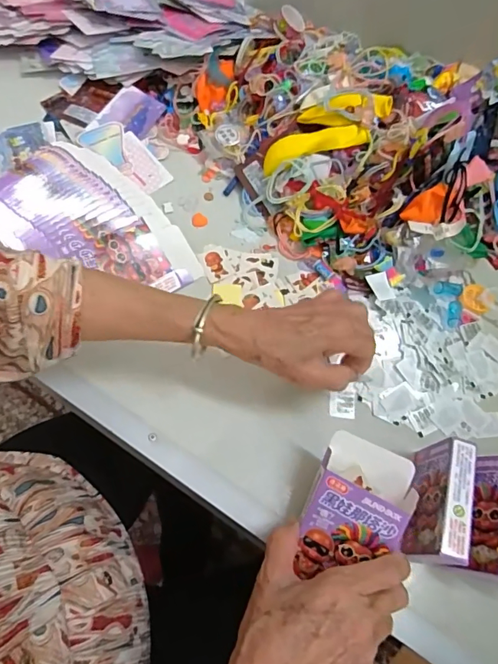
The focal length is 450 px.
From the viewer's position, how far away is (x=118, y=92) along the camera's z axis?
1.866 feet

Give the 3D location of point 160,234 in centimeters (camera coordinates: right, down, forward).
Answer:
(-9.6, -10.4, 47.3)

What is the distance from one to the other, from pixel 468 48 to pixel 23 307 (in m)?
0.65

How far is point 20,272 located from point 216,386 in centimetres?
20.7

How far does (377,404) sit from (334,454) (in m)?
0.10

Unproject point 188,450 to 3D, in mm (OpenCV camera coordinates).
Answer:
(-57, 108, 402)

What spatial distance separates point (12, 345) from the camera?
0.33 meters

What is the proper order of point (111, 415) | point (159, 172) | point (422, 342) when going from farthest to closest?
point (159, 172) > point (422, 342) > point (111, 415)

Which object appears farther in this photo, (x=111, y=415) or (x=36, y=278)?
(x=111, y=415)

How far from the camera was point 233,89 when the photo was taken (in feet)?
1.84

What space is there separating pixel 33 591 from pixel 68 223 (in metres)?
0.33

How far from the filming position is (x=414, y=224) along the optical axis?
478 mm

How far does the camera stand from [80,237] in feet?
1.46

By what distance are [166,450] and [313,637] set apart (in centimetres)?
18.7

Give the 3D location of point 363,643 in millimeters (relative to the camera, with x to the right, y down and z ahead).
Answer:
(69, 191, 278)

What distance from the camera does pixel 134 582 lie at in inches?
16.10

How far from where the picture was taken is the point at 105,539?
411 mm

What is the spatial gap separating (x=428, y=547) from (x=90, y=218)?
422 mm

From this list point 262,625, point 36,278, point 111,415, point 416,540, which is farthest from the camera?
point 111,415

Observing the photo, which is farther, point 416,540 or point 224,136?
point 224,136

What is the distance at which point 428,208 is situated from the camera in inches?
18.75

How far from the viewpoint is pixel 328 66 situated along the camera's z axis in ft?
1.78

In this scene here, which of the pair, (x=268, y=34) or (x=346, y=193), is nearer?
(x=346, y=193)
